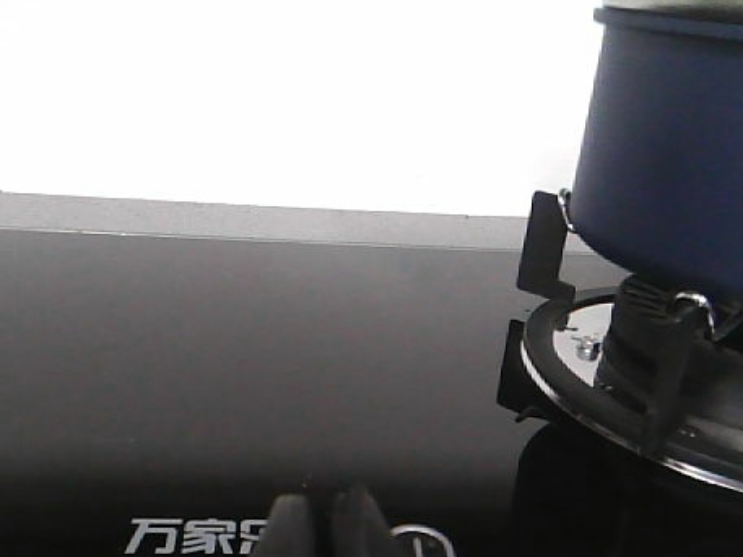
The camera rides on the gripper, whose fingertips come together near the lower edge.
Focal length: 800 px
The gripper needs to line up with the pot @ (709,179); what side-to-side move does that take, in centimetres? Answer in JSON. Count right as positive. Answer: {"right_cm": 12.3}
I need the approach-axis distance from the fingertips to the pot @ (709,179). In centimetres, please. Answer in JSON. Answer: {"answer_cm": 15.5}
